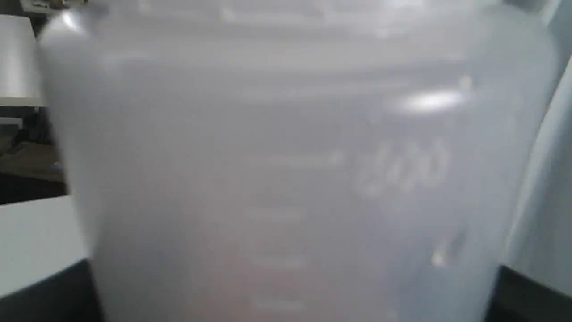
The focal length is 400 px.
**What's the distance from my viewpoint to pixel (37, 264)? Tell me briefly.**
54.5 cm or so.

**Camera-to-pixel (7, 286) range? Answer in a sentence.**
The camera is 49.9 cm from pixel (7, 286).

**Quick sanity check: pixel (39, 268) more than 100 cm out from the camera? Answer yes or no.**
no

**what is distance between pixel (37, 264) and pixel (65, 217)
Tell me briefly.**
~12.2 cm

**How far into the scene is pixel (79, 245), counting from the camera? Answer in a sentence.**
Pixel (79, 245) sits about 60.0 cm away.

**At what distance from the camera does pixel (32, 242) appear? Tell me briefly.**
Close to 58.3 cm.

